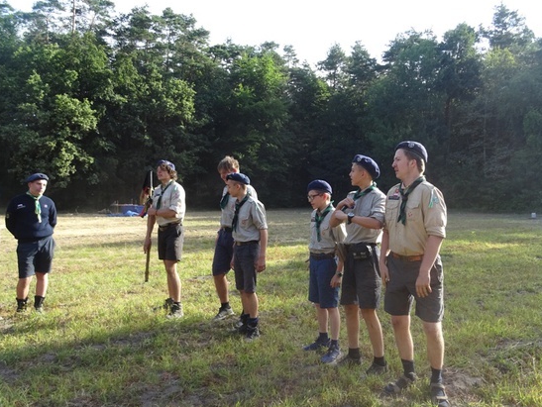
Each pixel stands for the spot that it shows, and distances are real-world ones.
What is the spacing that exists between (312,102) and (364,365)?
4372 centimetres

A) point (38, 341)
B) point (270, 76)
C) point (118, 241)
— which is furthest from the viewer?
point (270, 76)

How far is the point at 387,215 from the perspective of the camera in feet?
12.6

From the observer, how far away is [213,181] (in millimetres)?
40562

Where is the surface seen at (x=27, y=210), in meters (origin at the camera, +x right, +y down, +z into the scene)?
(-3.16, 0.09, 6.06)

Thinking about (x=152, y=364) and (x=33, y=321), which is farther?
(x=33, y=321)

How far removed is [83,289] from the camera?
761 centimetres

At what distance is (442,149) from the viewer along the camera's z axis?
37471 millimetres

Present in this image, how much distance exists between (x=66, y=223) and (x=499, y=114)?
31.5 m

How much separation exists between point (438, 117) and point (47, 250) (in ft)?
121

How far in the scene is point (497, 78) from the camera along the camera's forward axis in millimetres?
35696

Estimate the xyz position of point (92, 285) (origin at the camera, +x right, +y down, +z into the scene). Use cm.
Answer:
(-306, 142, 795)

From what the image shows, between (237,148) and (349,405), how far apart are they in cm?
3809

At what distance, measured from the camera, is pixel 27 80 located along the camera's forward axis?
32.0 meters

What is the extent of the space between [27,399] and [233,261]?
2.46m

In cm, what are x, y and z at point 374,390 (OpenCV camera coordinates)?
(86, 156, 373)

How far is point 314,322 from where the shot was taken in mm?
5698

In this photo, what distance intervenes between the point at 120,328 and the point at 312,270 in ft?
8.14

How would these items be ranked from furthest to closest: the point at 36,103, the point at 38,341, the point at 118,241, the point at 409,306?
the point at 36,103, the point at 118,241, the point at 38,341, the point at 409,306

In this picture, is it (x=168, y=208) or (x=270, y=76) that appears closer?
(x=168, y=208)

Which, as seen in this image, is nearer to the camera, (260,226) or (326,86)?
(260,226)

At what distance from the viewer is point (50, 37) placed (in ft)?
127

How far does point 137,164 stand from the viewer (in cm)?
3695
